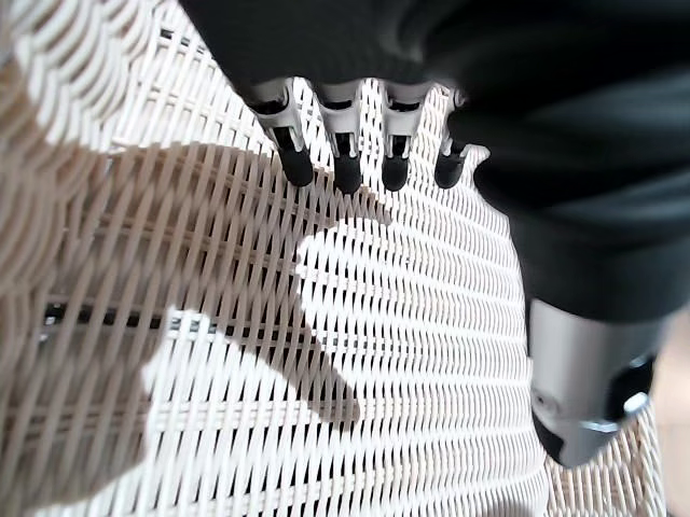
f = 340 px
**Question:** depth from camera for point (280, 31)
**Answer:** 62 millimeters

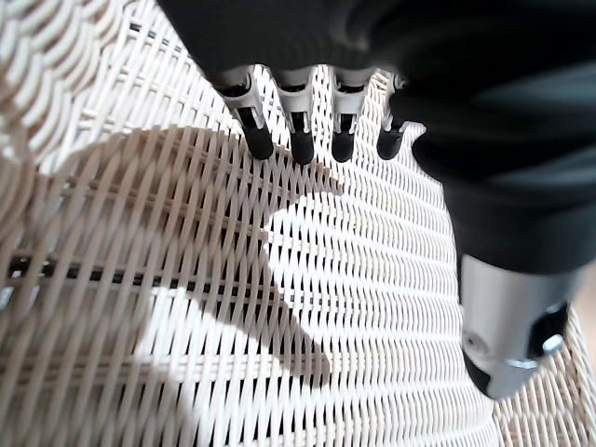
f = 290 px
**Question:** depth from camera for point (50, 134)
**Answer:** 86 millimeters

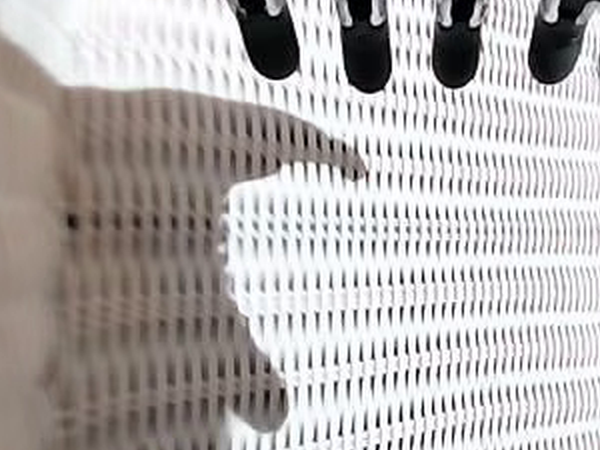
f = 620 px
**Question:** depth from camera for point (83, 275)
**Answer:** 183 millimeters

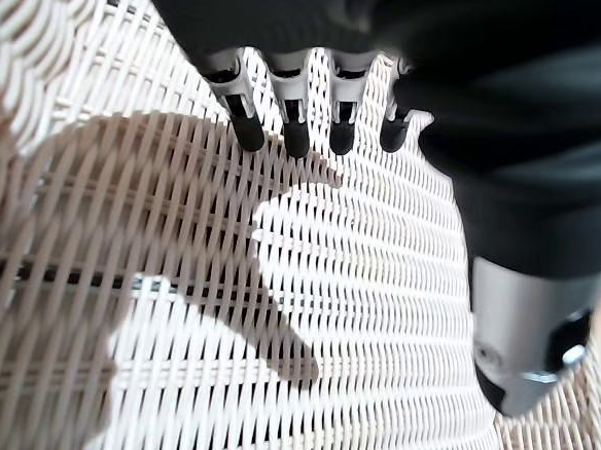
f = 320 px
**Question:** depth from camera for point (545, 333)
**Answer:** 63 millimeters

